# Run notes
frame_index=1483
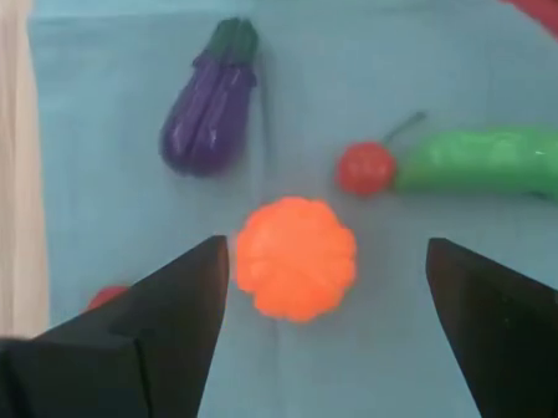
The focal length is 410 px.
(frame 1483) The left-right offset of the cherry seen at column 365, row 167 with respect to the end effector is 0.7 inches right.
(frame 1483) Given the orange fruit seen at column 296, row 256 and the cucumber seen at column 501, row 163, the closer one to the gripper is the orange fruit.
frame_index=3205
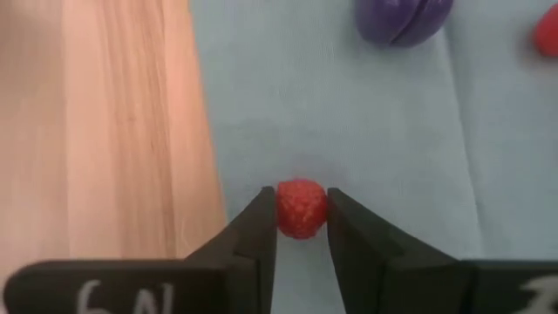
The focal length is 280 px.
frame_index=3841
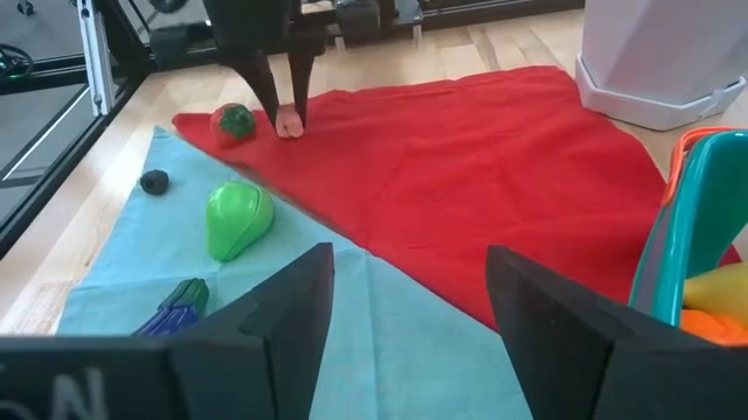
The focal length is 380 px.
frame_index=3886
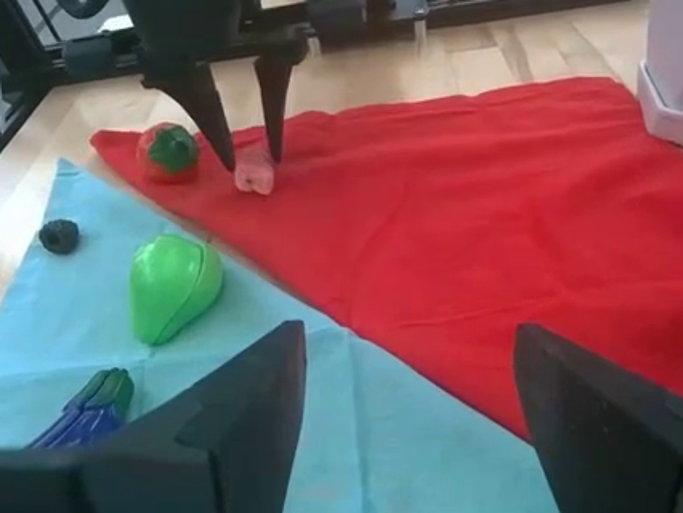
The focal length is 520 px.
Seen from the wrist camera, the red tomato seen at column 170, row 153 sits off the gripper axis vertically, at 0.2 inches up.
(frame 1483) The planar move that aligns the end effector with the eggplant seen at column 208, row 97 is 1.9 inches left and 1.3 inches up.
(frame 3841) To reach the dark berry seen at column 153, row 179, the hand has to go left.
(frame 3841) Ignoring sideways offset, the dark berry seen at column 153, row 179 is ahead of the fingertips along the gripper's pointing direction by 9.6 inches.
